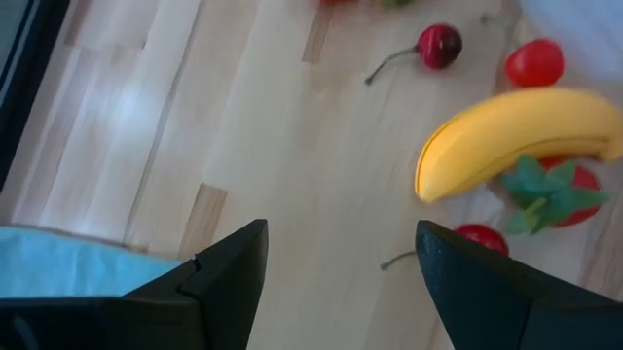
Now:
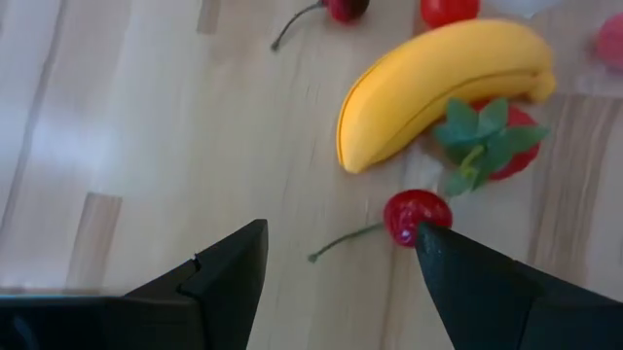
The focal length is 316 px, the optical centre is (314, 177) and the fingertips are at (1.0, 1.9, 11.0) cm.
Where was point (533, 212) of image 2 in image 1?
[586, 257]
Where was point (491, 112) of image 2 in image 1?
[558, 172]
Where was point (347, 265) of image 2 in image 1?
[409, 277]
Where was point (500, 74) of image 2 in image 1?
[573, 138]
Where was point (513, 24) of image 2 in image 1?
[592, 96]
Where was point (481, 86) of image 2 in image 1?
[553, 146]
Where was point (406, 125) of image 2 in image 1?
[480, 172]
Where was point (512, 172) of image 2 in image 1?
[571, 224]
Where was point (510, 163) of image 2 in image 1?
[570, 217]
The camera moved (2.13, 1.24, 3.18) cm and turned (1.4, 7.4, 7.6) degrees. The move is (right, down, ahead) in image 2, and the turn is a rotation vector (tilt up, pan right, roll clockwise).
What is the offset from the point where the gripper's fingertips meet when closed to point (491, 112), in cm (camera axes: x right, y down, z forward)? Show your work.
Same point in image 1: (558, 172)
Lens distortion: small
With the camera's turn undone = (558, 172) rotated by (-1.4, -7.4, -7.6) degrees = (496, 153)
Shift in y = 153 - 112 = 41 px
Pixels from centre = 153 - 177 = -24 px
Depth = (focal length × move down - pixels from centre × move ahead) / shift = (316 × 1.24 - (-24) × 3.18) / 41 = (391.84 - (-76.32)) / 41 = 468.16 / 41 = 11.4 cm
Right of the camera = (x - centre x) × depth / focal length = (491 - 314) × 11.4 / 316 = 6.4 cm
Down from the camera = (y - centre y) × depth / focal length = (112 - 177) × 11.4 / 316 = -2.3 cm
Offset = (right, down, depth) - fingertips = (6.4, -2.3, 11.4) - (1.0, 1.9, 11.0) = (5.4, -4.2, 0.4) cm
Would the fingertips close on that exact spot? no
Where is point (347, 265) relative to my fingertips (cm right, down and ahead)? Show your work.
Same point in image 1: (409, 277)
Lens distortion: small
With the camera's turn undone = (409, 277) rotated by (-1.4, -7.4, -7.6) degrees = (379, 272)
Shift in x = 379 - 347 = 32 px
Pixels from centre = 379 - 314 = 65 px
Depth = (focal length × move right - pixels from centre × move ahead) / shift = (316 × 2.13 - 65 × 3.18) / 32 = (673.08 - 206.7) / 32 = 466.38 / 32 = 14.6 cm
Right of the camera = (x - centre x) × depth / focal length = (347 - 314) × 14.6 / 316 = 1.5 cm
Down from the camera = (y - centre y) × depth / focal length = (265 - 177) × 14.6 / 316 = 4.1 cm
Offset = (right, down, depth) - fingertips = (1.5, 4.1, 14.6) - (1.0, 1.9, 11.0) = (0.5, 2.2, 3.6) cm
Would the fingertips close on that exact spot? no
